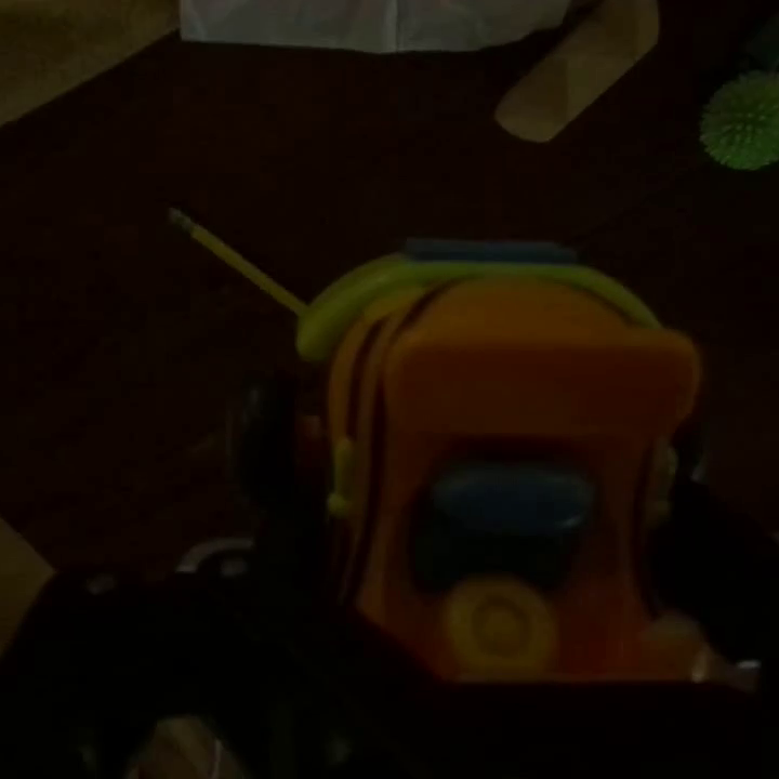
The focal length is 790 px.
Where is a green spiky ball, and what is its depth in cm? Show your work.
Location: (754, 111)
Endpoints: (733, 80), (773, 161)
Size in the image = √((773 − 733)² + (161 − 80)²) = 90 px
Real size ≈ 3.8 cm
Distance from the camera = focal length × real size / size in the image = 790 × 3.8 / 90 = 33.4 cm
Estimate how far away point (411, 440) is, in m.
0.129
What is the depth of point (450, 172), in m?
0.368
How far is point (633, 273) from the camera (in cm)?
38.4
